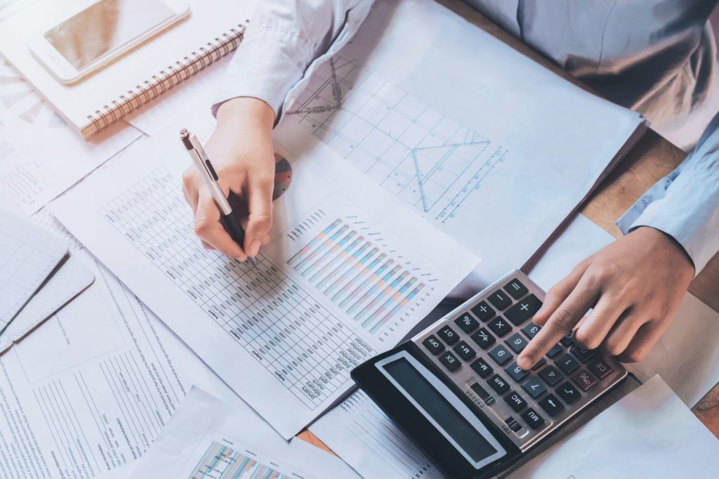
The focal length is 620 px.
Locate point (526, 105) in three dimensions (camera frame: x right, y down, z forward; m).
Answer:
(0.17, -0.14, 0.65)

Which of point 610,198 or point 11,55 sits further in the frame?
point 11,55

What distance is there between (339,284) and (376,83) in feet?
0.82

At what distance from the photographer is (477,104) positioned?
66cm

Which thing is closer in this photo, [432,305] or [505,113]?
[432,305]

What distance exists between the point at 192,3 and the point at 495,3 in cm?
37

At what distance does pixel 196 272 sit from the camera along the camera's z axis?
1.90 ft

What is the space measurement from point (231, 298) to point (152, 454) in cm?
14

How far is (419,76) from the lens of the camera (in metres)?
0.68

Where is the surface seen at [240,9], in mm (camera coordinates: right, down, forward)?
(-146, -283, 761)

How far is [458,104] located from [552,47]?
0.49 ft

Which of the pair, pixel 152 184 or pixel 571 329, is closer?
pixel 571 329

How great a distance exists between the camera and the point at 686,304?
532 millimetres

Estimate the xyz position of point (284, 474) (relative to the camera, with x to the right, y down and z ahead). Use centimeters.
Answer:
(-6, 18, 48)

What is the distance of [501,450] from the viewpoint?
18.0 inches

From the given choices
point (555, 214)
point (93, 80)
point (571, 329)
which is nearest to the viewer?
point (571, 329)

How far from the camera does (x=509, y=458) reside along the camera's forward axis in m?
0.45

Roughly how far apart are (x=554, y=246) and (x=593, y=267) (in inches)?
2.6

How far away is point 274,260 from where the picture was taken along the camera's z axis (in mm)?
577

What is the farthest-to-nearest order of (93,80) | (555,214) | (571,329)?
(93,80) → (555,214) → (571,329)

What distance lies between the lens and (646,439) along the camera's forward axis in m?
0.46

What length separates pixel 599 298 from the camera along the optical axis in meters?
0.51

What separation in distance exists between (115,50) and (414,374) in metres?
0.51
